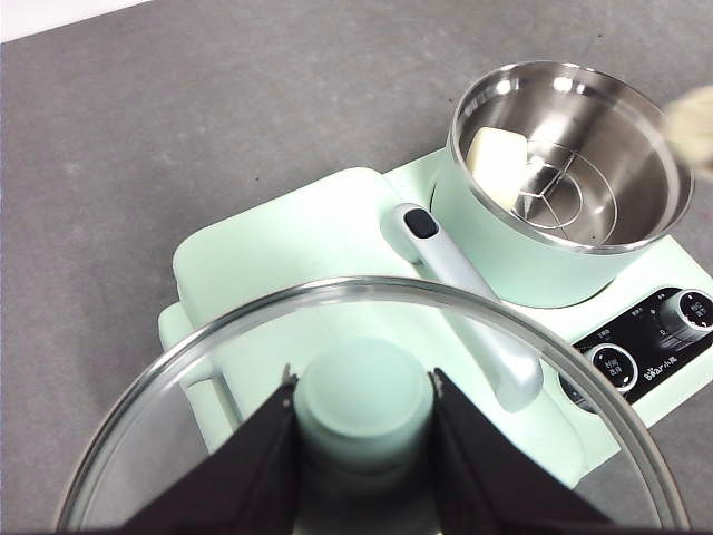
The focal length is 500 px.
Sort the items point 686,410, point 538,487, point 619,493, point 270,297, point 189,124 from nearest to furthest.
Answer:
point 538,487
point 270,297
point 619,493
point 686,410
point 189,124

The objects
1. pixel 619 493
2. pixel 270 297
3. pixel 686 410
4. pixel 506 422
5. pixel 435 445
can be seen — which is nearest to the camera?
pixel 435 445

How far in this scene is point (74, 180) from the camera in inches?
18.00

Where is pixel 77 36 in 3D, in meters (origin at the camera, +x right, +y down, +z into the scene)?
(-0.309, -0.249, 0.545)

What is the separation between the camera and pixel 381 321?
31.6 centimetres

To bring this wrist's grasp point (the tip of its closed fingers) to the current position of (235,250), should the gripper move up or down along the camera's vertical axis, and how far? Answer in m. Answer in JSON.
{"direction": "up", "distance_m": 0.041}

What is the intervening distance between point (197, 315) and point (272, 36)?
1.259 ft

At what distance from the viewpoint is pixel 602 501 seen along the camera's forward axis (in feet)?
1.177

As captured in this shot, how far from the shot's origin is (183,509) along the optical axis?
7.1cm

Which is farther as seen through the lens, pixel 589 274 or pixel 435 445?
pixel 589 274

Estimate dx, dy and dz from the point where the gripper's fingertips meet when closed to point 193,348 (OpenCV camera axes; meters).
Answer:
(-0.056, -0.004, 0.038)

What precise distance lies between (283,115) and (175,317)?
0.270 meters

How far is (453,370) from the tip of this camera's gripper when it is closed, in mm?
189

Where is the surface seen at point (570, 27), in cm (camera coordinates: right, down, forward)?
(24.9, -29.1, 61.5)

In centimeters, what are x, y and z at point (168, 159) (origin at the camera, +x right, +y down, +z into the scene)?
(-18.4, -10.1, 47.6)

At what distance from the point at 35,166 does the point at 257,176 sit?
0.653ft

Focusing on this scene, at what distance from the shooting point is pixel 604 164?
388 millimetres

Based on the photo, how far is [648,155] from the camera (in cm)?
36.2

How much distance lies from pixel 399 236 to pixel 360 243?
32 millimetres

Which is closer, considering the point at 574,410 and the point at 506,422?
the point at 506,422

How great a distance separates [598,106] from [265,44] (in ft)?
1.188

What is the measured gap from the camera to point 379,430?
0.319 ft

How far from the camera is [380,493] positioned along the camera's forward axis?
0.104 m

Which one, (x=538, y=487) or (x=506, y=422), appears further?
(x=506, y=422)

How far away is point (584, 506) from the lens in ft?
0.229

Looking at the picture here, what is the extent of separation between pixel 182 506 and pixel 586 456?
0.275m

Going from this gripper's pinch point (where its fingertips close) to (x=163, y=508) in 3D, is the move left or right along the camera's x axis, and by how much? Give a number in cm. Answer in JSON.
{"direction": "left", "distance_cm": 2.9}
